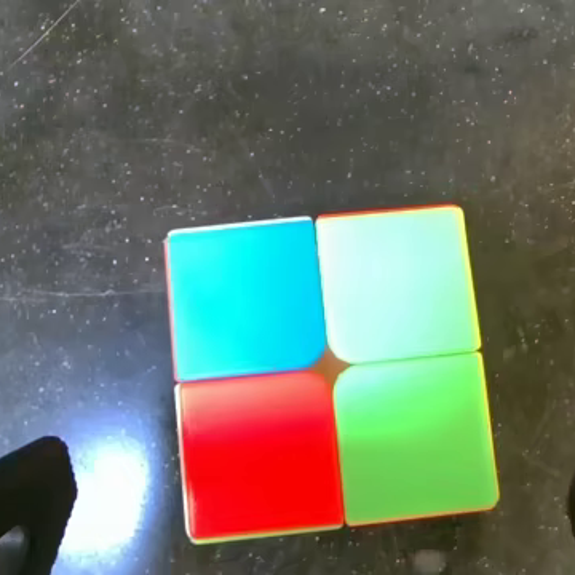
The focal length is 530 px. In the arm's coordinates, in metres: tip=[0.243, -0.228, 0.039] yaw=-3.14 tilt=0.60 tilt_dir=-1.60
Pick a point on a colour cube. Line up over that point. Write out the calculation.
Colour cube: pixel (333, 376)
Where the gripper would land: (323, 477)
Offset right in the picture ≈ 0.000 m
Offset up in the picture ≈ 0.020 m
Picture right, in the arm's axes = (cos(yaw), sin(yaw)) = (cos(-3.14), sin(-3.14)) = (-1.000, -0.002)
Picture up, in the arm's axes = (-sin(yaw), cos(yaw)) = (0.002, -1.000)
Move = offset right × picture right + offset up × picture up = 0.000 × (-1.000, -0.002) + 0.020 × (0.002, -1.000) = (0.000, -0.020) m
New position = tip + move = (0.243, -0.228) + (0.000, -0.020) = (0.243, -0.248) m
Distance to move = √(0.000² + (-0.020)²) = 0.02000 m
Already lined up (within 0.02 m)? 0.02000 ≥ 0.02, so no
